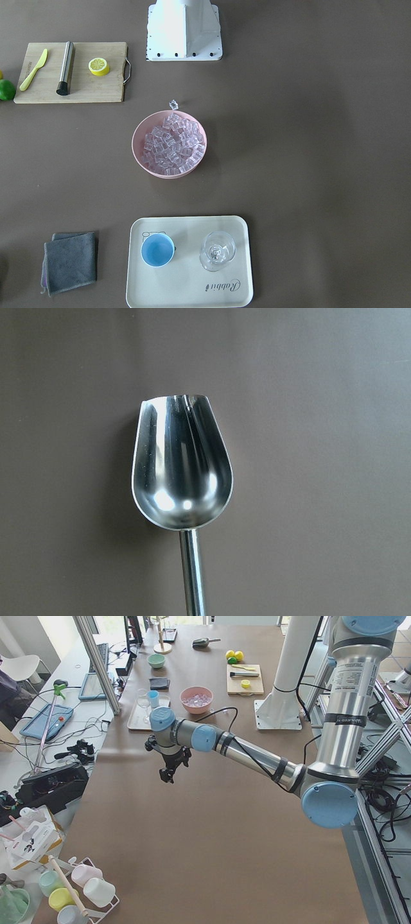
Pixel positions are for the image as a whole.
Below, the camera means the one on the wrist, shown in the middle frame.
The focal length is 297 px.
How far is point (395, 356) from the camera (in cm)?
34.0
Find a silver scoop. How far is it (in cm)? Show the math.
Pixel: (181, 469)
Edge pixels: (137, 505), (226, 505)
Apparent size = 226 - 137 = 89 px
True size: about 8.3 cm
Depth = focal length * true size / apparent size = 297 * 8.3 / 89 = 27.7 cm
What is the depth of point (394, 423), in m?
0.334
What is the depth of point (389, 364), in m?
0.339
